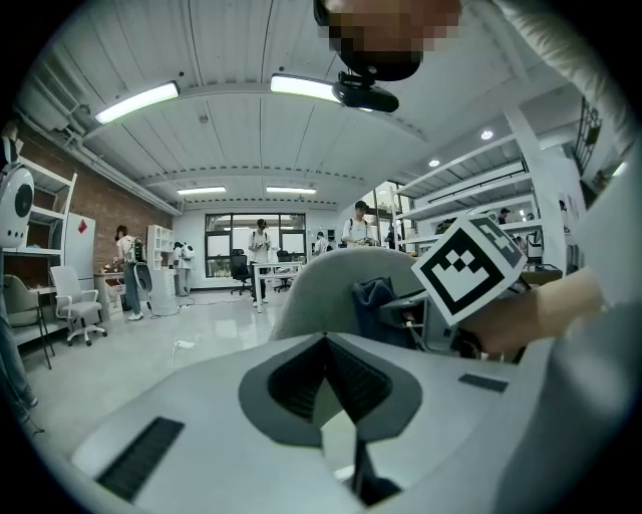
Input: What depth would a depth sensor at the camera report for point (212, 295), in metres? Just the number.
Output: 3.47
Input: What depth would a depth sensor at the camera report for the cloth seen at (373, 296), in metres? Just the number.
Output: 0.22
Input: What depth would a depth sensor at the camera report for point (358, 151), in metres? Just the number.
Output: 2.61
